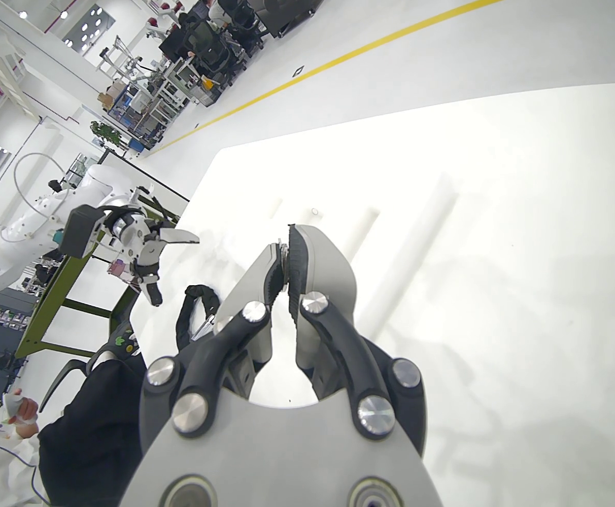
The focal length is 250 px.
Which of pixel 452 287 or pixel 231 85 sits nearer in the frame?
pixel 452 287

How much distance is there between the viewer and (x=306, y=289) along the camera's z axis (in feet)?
0.32

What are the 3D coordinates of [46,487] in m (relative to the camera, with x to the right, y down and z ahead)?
(-0.537, 0.488, 0.417)

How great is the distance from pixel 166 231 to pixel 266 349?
37.0cm

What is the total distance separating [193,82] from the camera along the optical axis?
382.7cm

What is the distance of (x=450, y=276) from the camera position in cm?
23.3

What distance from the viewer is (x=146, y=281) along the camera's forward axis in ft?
1.26

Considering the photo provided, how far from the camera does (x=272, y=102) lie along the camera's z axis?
7.486 ft

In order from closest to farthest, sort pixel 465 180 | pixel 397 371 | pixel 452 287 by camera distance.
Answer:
1. pixel 397 371
2. pixel 452 287
3. pixel 465 180

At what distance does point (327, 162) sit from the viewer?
398mm

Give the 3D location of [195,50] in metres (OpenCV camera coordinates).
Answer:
(-1.682, -3.040, 3.352)

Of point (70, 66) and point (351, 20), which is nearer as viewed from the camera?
point (351, 20)

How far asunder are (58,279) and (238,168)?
2.587 feet

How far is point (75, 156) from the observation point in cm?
479.4

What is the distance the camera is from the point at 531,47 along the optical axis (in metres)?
0.91

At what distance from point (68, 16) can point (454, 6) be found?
695.4 centimetres

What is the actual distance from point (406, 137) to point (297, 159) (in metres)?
0.20

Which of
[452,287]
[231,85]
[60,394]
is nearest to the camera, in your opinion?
[452,287]

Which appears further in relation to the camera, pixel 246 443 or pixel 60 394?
pixel 60 394

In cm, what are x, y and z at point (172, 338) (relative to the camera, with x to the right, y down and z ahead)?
(-28.4, 17.9, 49.6)

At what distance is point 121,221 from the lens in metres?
0.38

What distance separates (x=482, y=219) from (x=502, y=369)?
5.11 inches

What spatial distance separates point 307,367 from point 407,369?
36 millimetres
